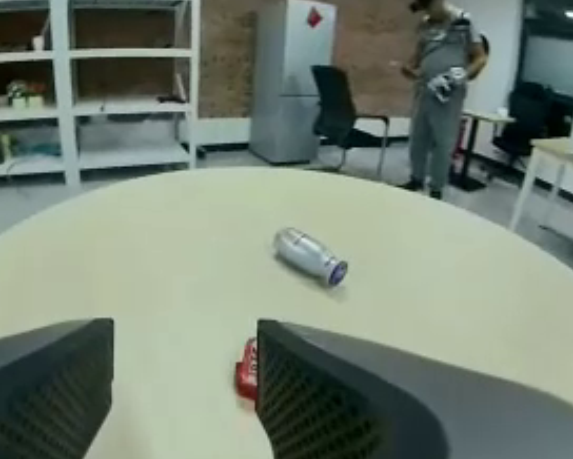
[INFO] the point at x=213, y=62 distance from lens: 266.3 cm
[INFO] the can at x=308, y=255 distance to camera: 43.4 cm
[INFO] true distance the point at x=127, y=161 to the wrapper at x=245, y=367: 224.2 cm
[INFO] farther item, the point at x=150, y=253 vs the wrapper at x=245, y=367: the point at x=150, y=253
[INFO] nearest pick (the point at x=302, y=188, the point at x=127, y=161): the point at x=302, y=188
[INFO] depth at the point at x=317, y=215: 60.7 cm
